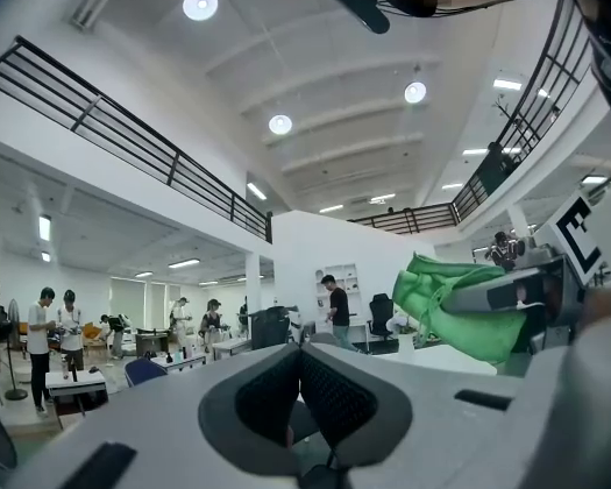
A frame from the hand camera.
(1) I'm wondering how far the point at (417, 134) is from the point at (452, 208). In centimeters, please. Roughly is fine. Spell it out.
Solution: Two hundred eighty-two centimetres
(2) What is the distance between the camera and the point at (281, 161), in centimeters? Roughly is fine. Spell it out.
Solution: Five hundred ninety-eight centimetres
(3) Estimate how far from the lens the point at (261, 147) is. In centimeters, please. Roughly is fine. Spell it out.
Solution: Five hundred two centimetres
